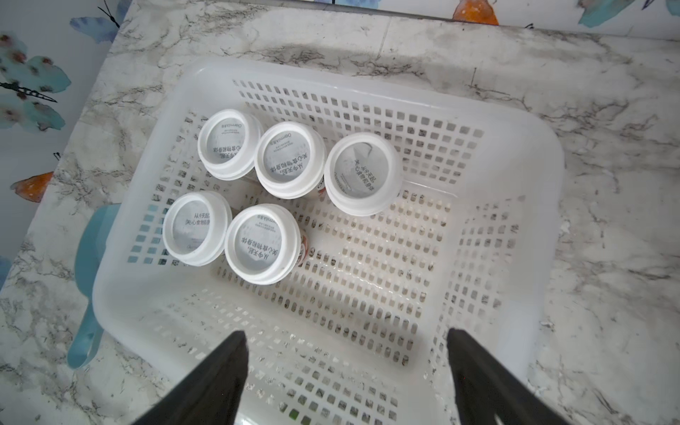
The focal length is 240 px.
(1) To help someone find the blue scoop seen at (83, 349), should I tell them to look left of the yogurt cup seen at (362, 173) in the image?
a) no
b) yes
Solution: b)
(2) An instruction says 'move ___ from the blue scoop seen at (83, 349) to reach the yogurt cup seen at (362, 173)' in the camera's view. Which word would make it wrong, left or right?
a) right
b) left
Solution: b)
